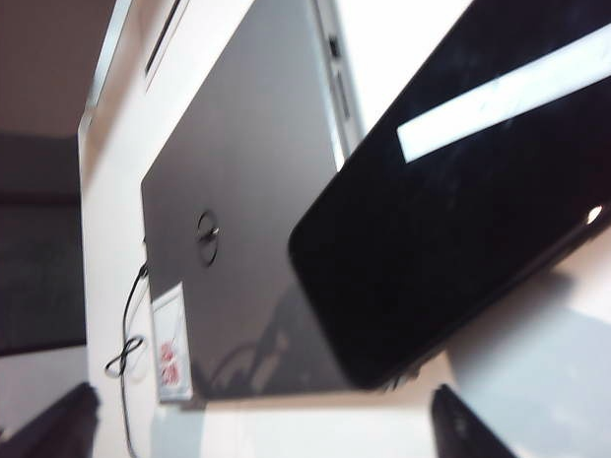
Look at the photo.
nearer to lens (the point at x=176, y=407 / the point at x=35, y=150)	point at x=176, y=407
nearer to lens (the point at x=10, y=370 / the point at x=201, y=183)	point at x=201, y=183
nearer to lens (the point at x=206, y=90 / the point at x=20, y=160)	point at x=206, y=90
camera depth of the point at x=39, y=154 (m)	3.31
true distance the point at x=10, y=370 to the point at x=201, y=183 (m)	2.79
